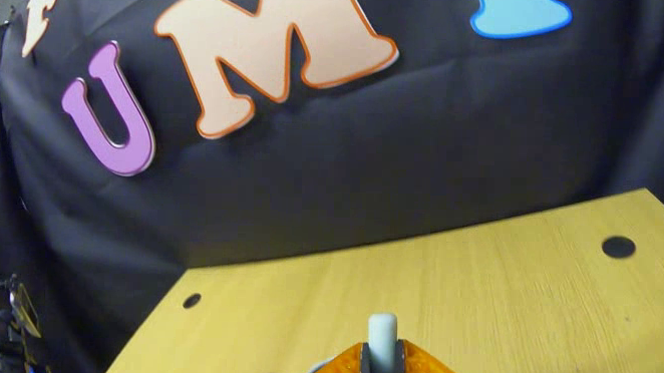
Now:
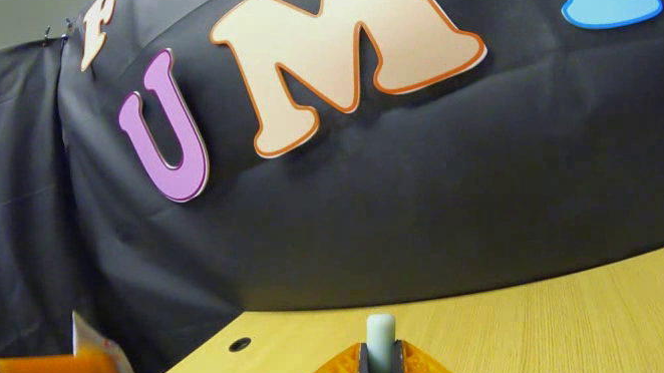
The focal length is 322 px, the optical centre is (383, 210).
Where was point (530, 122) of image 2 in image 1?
[428, 115]
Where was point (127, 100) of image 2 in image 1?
[71, 86]
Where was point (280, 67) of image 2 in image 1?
[220, 61]
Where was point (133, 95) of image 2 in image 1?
[77, 81]
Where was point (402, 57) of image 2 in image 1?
[327, 56]
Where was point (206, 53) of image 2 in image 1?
[150, 44]
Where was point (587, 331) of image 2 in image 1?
[466, 277]
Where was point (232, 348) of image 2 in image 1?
[185, 305]
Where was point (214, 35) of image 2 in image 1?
[158, 27]
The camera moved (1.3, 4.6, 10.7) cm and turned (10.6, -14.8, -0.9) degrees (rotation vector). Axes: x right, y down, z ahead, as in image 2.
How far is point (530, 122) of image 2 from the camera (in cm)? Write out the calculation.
Same point in image 1: (428, 115)
Lens distortion: too large to triangulate
Depth by eye ≈ 35.9 cm
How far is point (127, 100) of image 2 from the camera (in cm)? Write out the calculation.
Same point in image 1: (71, 86)
Lens distortion: too large to triangulate
Depth by eye ≈ 46.9 cm
